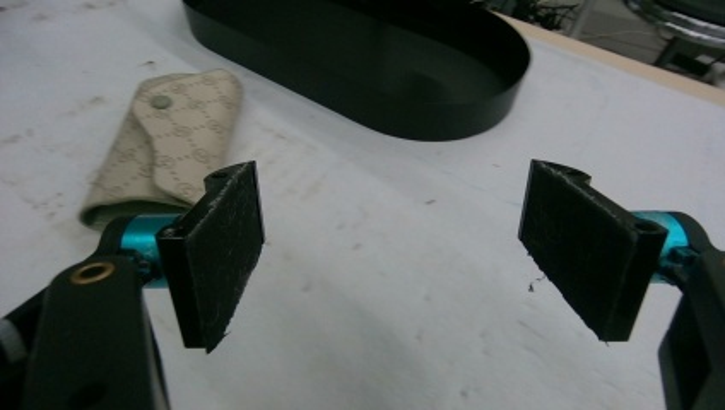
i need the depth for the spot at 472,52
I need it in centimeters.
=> The camera sees the spot at 472,52 at a depth of 31.0 cm.
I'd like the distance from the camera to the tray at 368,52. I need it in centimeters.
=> The estimated depth of the tray at 368,52 from the camera is 30.4 cm.
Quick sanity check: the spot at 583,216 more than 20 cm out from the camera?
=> No.
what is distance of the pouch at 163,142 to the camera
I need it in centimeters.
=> From the lens, the pouch at 163,142 is about 18.3 cm away.
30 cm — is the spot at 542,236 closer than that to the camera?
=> Yes.
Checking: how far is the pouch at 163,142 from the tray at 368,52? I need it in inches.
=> The distance of the pouch at 163,142 from the tray at 368,52 is about 7.3 in.
